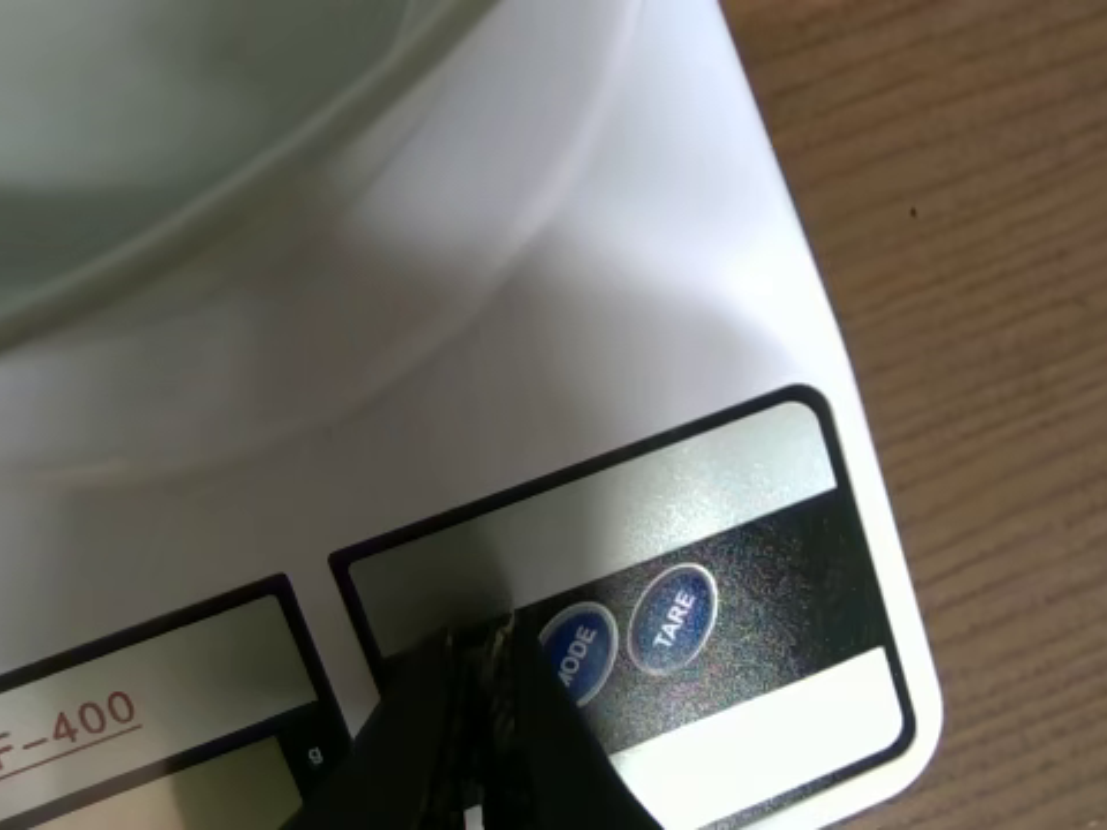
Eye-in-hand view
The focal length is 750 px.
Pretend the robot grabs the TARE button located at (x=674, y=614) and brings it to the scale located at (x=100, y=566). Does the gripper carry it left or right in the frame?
Left.
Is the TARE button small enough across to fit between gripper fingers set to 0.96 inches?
Yes.
